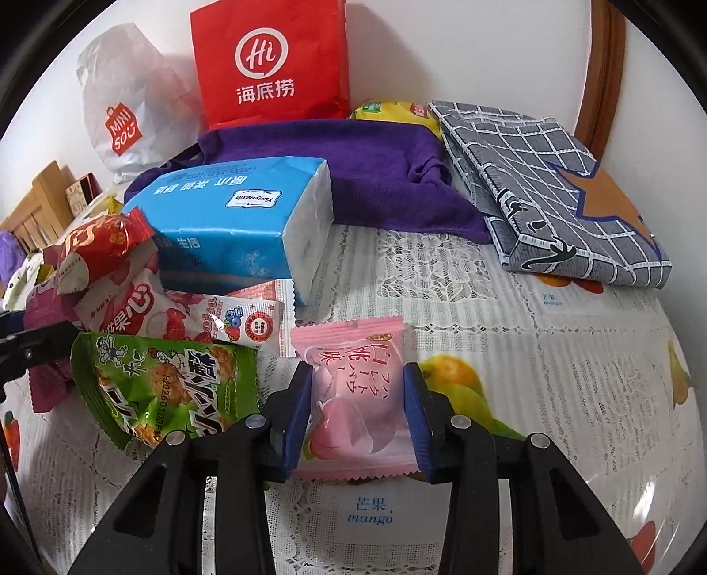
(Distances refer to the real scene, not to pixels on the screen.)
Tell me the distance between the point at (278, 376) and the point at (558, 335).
It's about 16.5 centimetres.
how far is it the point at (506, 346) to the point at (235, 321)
Somewhere around 14.3 centimetres.
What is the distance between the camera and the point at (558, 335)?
The point at (558, 335) sits about 13.6 centimetres away.
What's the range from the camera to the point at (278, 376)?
Approximately 12.6 centimetres.
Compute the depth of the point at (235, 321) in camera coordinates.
Approximately 12.4 centimetres.
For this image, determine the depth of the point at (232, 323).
Somewhere near 12.3 centimetres.
